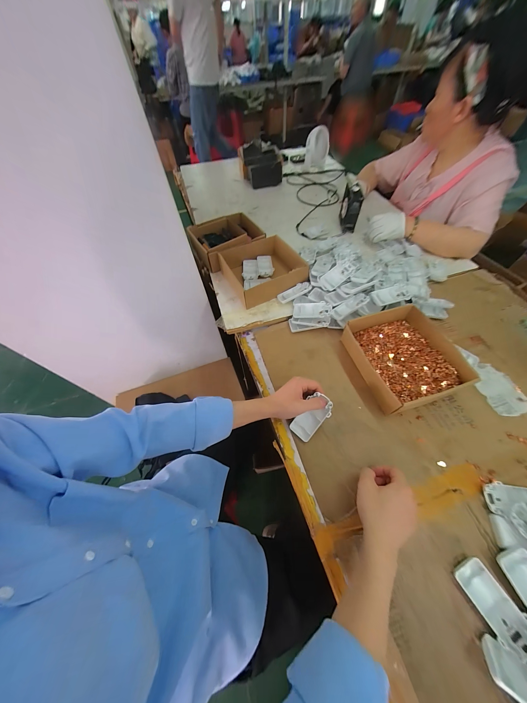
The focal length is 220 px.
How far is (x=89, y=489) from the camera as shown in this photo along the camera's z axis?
29.1 centimetres

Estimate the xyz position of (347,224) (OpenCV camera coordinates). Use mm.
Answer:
(294, -446, 777)

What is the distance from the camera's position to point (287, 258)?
692 millimetres

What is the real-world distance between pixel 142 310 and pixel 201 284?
0.218 meters

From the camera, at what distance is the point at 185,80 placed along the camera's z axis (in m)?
1.323

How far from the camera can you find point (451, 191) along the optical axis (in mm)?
728

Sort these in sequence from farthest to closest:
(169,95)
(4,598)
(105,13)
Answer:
1. (169,95)
2. (105,13)
3. (4,598)

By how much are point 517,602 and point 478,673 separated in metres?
0.101

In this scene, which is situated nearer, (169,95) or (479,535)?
(479,535)

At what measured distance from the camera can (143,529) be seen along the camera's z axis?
0.389 metres

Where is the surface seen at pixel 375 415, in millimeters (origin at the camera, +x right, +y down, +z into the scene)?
(233, 133, 458)

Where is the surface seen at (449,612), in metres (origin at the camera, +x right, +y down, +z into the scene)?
(0.258, 0.363, 0.309)

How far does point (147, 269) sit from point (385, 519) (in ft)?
2.482

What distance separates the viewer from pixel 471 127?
0.646m

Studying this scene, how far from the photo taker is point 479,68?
0.570 metres

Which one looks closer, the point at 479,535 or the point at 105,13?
the point at 105,13

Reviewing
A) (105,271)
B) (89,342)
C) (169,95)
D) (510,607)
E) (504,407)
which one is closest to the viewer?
(510,607)

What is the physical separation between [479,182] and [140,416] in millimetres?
1084

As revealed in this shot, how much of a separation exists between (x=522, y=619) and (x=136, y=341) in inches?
39.32

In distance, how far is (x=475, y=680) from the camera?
0.278m

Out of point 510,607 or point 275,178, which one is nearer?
point 510,607

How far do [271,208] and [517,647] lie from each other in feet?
3.933

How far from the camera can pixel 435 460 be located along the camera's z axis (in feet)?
1.326
